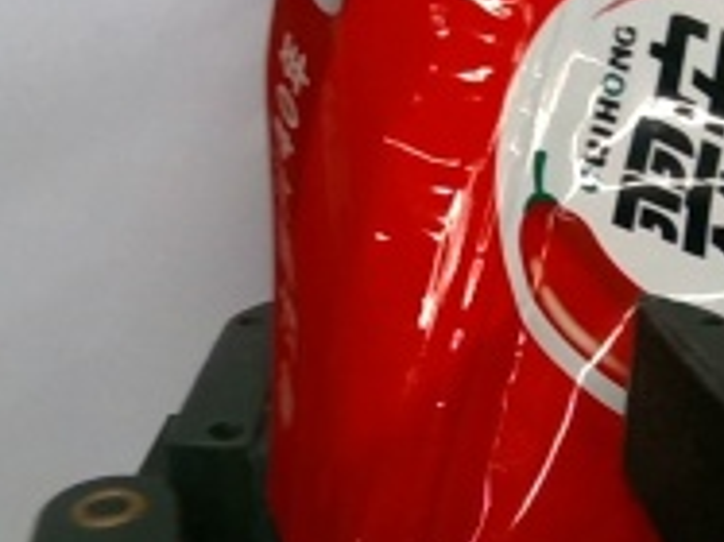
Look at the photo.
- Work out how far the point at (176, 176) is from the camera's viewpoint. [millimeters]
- Maybe 130 millimeters.
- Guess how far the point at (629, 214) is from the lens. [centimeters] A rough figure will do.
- I'd estimate 12 centimeters.
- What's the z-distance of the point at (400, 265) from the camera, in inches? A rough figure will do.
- 5 inches from the camera.
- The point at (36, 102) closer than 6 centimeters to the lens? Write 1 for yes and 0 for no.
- 0
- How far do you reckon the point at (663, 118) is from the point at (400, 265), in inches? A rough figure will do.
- Just about 2 inches.
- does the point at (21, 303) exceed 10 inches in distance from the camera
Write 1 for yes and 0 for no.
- 0
